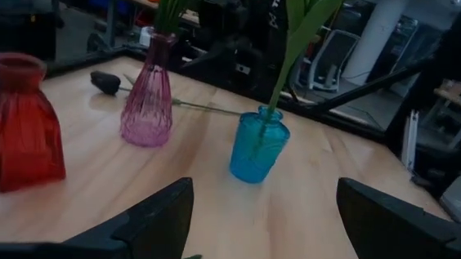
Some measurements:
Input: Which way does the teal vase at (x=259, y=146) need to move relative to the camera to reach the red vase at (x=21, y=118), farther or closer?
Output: closer
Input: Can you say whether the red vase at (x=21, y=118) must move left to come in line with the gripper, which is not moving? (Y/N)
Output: N
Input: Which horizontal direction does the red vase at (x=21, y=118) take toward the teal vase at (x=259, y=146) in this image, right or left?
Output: right
